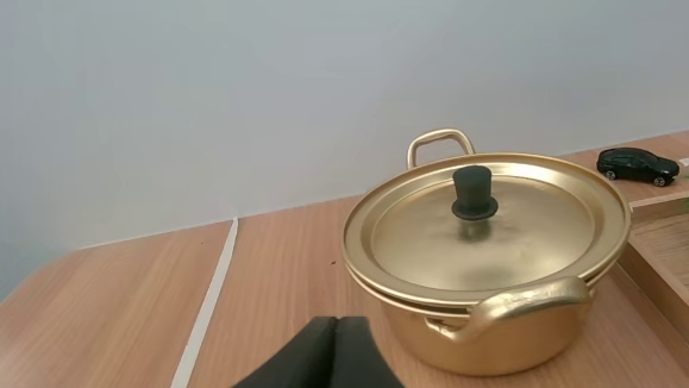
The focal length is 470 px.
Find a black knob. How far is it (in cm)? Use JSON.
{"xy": [475, 192], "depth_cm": 27.1}
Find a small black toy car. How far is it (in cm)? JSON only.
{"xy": [640, 163], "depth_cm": 41.4}
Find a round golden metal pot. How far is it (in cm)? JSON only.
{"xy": [500, 294], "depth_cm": 19.5}
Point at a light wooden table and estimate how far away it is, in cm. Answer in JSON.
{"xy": [107, 317], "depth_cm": 39.0}
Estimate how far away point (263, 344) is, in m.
0.328
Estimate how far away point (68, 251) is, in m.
0.510
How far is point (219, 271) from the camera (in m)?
0.417
